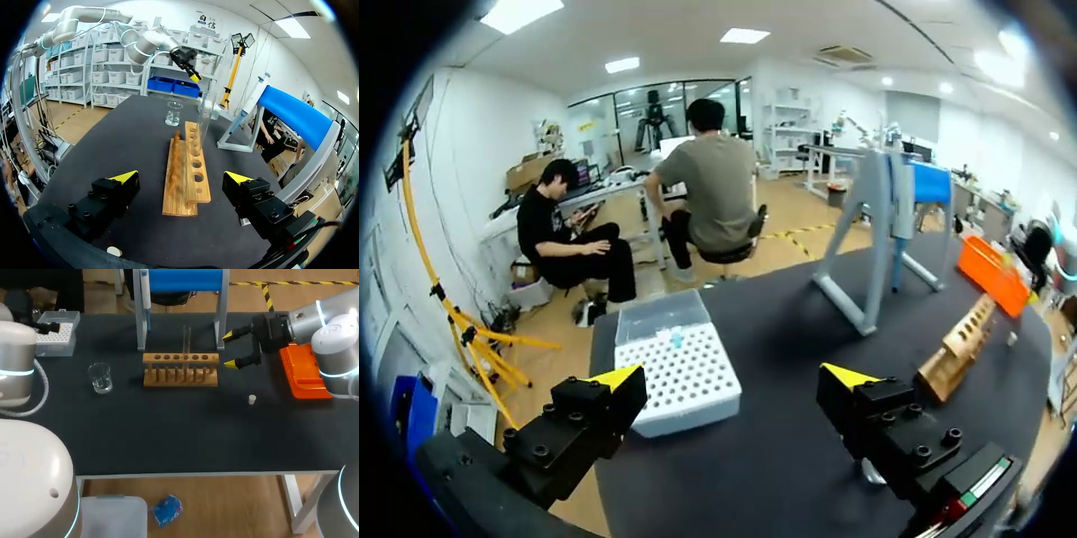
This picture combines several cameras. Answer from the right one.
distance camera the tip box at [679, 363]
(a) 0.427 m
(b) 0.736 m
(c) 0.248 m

c

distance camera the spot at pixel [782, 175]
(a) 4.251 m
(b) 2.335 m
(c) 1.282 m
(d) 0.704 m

a

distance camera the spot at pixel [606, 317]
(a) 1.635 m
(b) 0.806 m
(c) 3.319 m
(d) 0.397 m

d

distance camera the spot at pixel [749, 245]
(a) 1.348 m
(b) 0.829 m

a

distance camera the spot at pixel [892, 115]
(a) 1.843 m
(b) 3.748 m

b

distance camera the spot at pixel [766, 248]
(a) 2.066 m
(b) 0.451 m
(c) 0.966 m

a

